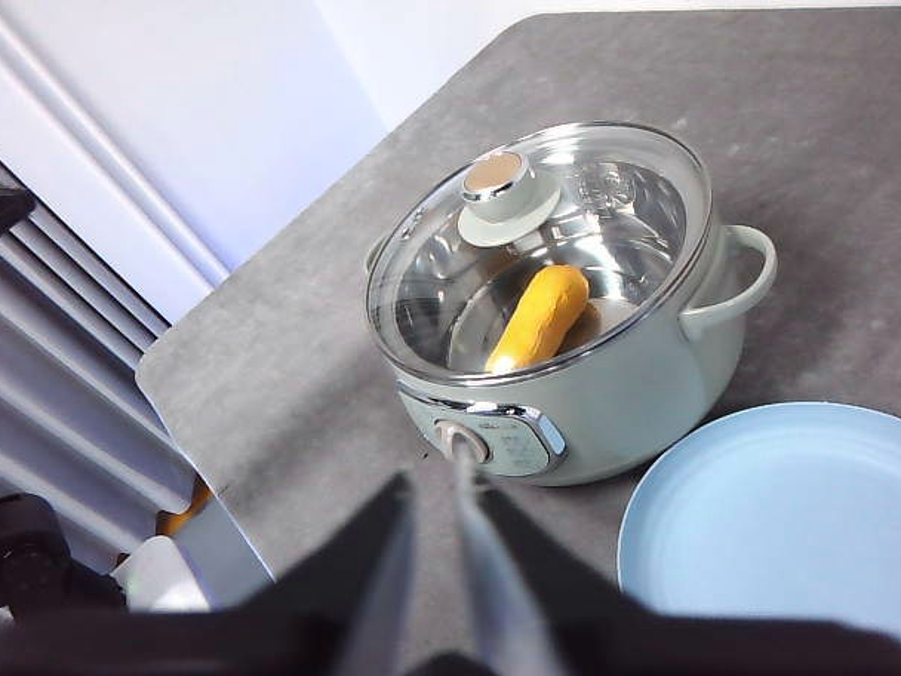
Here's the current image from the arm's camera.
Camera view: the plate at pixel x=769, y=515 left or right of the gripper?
right
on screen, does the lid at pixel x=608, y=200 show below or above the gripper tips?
above
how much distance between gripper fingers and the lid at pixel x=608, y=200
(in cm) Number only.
37.5
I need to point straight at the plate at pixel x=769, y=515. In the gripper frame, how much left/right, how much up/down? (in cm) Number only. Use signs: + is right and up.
[19.1, -15.5]
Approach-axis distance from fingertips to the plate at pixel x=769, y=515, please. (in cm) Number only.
21.2
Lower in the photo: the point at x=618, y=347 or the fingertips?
the fingertips
